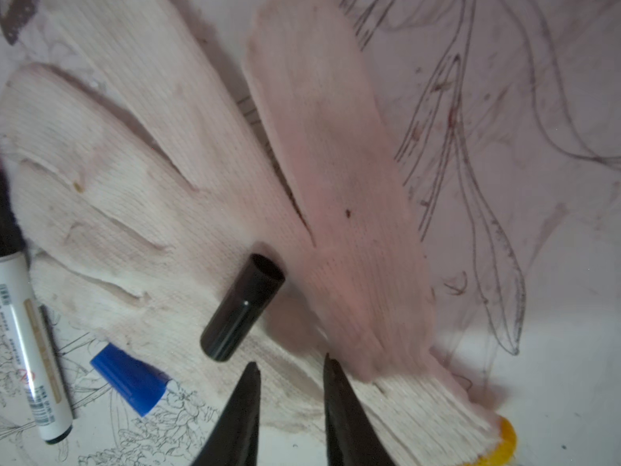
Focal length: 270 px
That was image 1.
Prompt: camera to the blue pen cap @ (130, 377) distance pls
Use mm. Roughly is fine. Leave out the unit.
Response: 118

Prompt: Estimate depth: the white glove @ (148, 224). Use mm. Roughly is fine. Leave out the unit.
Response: 95

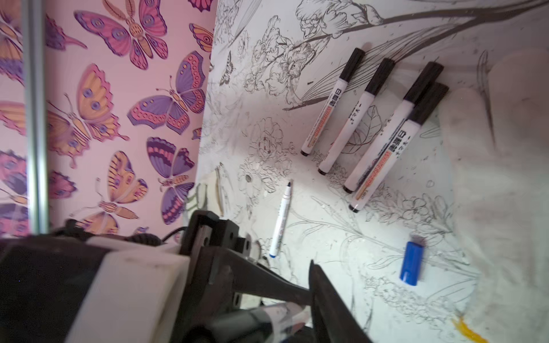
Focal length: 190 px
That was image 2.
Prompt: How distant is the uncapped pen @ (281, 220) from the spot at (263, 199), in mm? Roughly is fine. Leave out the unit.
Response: 67

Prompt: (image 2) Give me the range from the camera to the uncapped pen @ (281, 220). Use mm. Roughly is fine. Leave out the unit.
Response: 317

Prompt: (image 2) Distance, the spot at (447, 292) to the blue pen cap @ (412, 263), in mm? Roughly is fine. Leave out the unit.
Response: 31

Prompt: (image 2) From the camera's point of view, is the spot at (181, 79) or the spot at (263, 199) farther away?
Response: spot at (181, 79)

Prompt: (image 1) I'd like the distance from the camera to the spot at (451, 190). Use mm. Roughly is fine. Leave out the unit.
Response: 86

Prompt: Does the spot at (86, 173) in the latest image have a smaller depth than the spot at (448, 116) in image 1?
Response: Nope

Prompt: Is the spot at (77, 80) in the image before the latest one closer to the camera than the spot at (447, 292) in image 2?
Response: Yep

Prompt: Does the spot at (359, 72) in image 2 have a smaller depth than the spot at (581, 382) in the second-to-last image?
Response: Nope

